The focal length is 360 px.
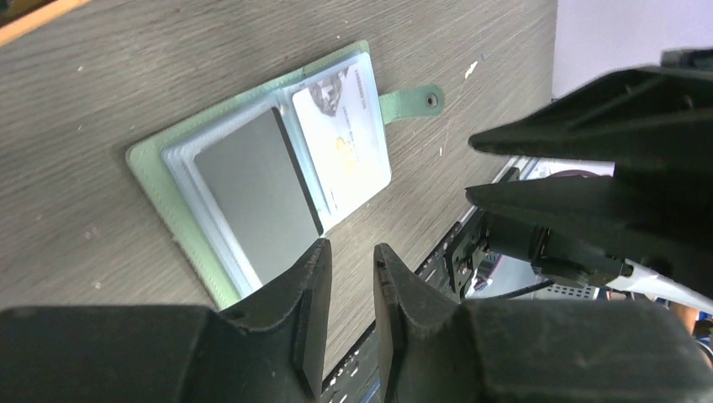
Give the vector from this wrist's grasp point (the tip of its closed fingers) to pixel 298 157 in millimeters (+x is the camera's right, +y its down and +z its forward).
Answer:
(-29, -43, 49)

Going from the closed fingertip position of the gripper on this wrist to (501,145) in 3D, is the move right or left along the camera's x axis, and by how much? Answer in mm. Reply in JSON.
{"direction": "right", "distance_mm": 65}

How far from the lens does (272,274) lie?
0.653ft

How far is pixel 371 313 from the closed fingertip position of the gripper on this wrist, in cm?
18.3

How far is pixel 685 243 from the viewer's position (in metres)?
0.130

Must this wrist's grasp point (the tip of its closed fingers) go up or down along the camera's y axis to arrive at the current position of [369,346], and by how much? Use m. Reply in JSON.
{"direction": "down", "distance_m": 0.109}

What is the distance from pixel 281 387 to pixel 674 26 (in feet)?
2.144

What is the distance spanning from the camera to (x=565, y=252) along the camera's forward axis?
14.51 inches

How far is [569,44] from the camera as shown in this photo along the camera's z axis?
54.9 cm

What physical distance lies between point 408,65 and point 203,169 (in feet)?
0.605

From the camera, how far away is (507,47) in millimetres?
413

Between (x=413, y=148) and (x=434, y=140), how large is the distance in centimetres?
3.4

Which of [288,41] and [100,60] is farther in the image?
[288,41]

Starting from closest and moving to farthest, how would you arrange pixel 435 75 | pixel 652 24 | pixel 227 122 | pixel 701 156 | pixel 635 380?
pixel 635 380 → pixel 701 156 → pixel 227 122 → pixel 435 75 → pixel 652 24

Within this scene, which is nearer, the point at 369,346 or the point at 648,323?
the point at 648,323

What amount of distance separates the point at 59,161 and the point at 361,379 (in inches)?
11.12

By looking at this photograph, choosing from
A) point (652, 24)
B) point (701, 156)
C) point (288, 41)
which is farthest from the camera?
point (652, 24)

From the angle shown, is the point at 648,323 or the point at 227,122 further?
the point at 227,122

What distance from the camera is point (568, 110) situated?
164 mm

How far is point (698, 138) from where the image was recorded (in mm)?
117

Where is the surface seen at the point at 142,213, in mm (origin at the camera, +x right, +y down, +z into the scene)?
(-93, 4, 157)

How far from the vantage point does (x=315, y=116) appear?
20.3 centimetres

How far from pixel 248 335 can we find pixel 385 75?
0.244 metres

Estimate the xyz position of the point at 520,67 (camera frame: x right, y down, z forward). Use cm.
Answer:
(20.8, -17.3, 45.6)

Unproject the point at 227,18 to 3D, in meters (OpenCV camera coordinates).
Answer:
(-0.060, -0.086, 0.167)

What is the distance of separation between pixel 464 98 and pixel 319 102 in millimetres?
208

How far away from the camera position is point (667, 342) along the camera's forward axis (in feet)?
0.104
